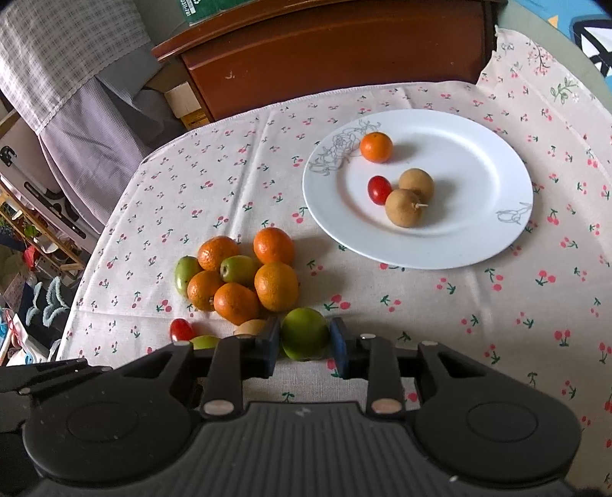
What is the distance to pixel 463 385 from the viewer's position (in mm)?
59

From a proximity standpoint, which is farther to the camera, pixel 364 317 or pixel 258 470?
pixel 364 317

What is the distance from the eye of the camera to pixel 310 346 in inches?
5.26

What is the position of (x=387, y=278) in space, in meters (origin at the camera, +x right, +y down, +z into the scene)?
(0.058, 0.015, 0.188)

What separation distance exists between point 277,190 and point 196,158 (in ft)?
0.573

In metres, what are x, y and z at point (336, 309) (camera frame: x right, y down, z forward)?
(0.023, 0.035, 0.186)

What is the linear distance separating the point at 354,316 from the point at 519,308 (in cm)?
11.3

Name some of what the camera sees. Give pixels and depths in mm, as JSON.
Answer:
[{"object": "round green fruit", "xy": [305, 338], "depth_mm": 133}, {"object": "white plate", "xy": [478, 245], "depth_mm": 168}]

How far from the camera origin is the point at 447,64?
11.35 inches

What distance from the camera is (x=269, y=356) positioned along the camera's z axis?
0.098m

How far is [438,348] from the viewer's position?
81mm

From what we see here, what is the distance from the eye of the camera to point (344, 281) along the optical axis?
0.647 feet

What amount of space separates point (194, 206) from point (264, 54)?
9.16 inches

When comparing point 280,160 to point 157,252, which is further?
point 280,160

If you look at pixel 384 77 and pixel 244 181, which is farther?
pixel 384 77

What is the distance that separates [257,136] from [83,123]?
0.447m

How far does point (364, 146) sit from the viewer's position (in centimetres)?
24.0

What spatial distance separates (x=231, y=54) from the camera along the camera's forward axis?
0.317 m
